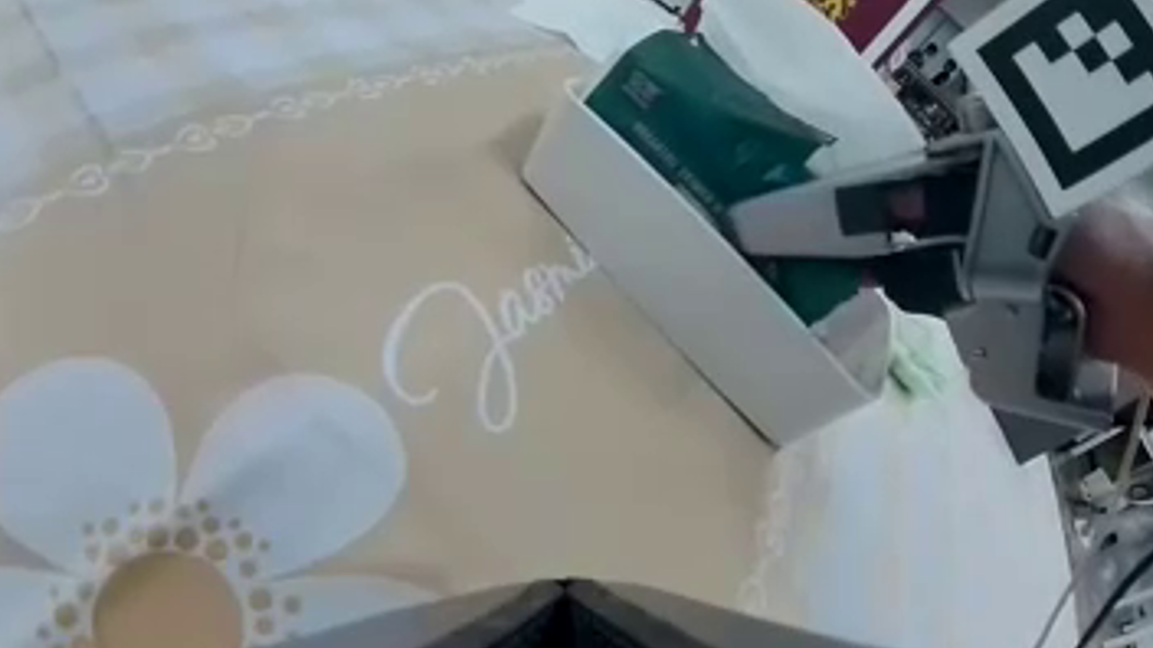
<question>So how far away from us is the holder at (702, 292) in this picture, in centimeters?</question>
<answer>The estimated depth of the holder at (702, 292) from the camera is 23.0 cm.</answer>
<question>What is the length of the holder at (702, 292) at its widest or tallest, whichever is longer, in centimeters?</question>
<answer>End to end, the holder at (702, 292) spans about 20.2 cm.</answer>
